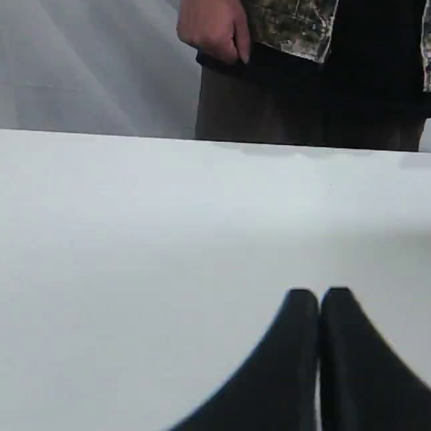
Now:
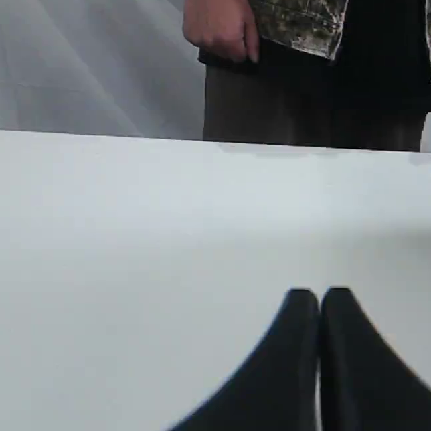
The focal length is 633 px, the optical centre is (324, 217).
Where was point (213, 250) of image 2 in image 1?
[201, 251]
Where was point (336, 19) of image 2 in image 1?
[326, 23]
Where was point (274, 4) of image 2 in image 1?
[264, 6]
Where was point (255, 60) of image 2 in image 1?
[246, 61]
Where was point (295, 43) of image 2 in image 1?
[284, 46]
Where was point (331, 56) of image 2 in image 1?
[320, 60]
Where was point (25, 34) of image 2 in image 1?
[11, 31]
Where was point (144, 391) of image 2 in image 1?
[131, 391]
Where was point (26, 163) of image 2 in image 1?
[12, 161]
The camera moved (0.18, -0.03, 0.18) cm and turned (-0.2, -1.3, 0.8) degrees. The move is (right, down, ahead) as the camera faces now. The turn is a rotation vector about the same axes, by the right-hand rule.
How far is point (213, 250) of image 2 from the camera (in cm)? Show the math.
Same point in image 1: (201, 251)
Lens distortion: small
With the camera's turn undone = (201, 251) rotated by (0.2, 1.3, -0.8) degrees = (216, 250)
Disparity in x = 216 - 213 = 3 px, too small to triangulate
Depth: about 40.5 cm
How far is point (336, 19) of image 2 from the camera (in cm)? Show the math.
Same point in image 1: (326, 23)
Lens distortion: small
With the camera's turn undone = (326, 23) rotated by (0.2, 1.3, -0.8) degrees = (338, 20)
Disparity in x = 338 - 336 = 2 px, too small to triangulate
Depth: about 62.6 cm
